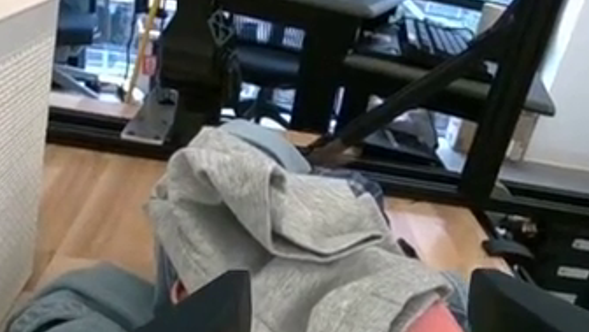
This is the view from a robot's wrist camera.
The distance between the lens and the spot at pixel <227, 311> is 8.5cm.
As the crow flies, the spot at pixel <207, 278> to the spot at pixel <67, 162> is 48.2cm.
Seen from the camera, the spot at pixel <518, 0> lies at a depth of 68.6cm.
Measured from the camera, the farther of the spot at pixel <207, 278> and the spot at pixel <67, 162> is the spot at pixel <67, 162>.
